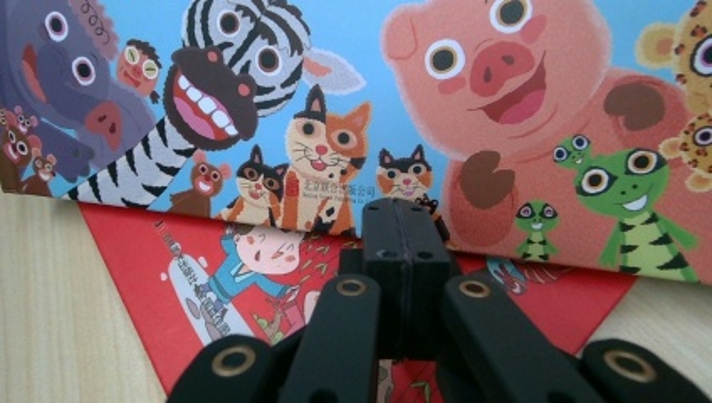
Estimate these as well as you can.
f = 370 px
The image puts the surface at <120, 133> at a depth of 4.6 inches.
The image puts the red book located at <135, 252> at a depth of 4.9 inches.
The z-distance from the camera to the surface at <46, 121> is 4.8 inches.
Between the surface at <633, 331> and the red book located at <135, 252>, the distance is 6.1 inches.
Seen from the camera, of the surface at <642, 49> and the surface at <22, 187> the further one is the surface at <22, 187>.
